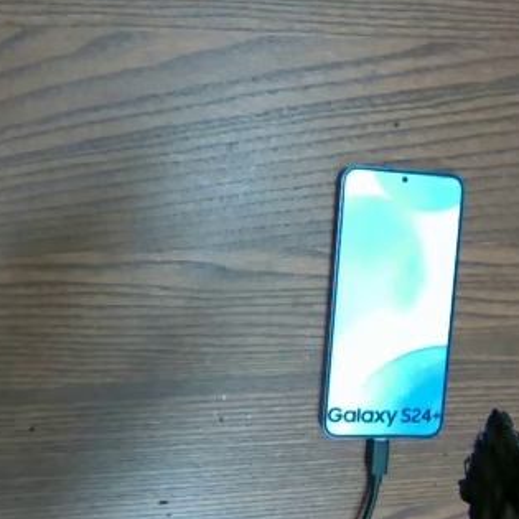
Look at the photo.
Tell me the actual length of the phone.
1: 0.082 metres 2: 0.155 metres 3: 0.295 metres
2
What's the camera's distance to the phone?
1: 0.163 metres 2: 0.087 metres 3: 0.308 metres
3
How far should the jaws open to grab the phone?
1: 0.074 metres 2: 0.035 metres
1
